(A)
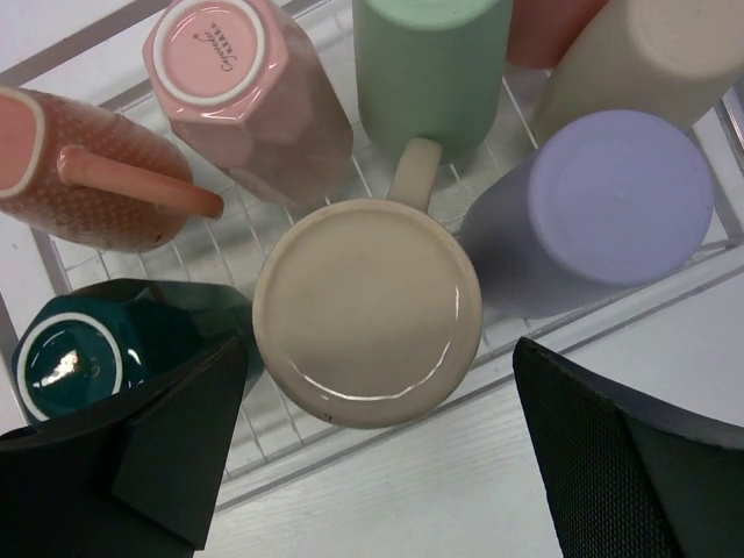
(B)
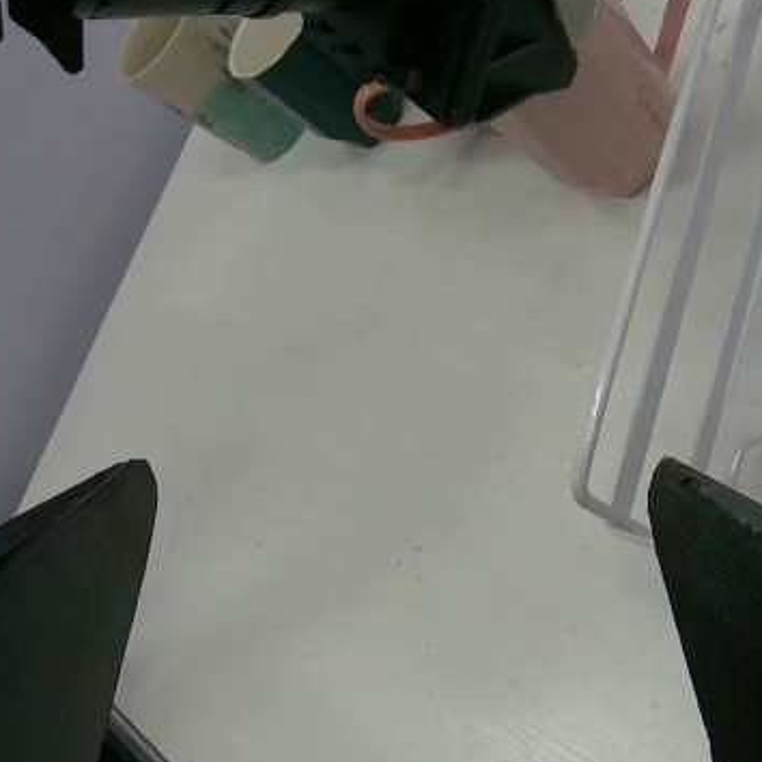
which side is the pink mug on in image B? right
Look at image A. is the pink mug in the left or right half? left
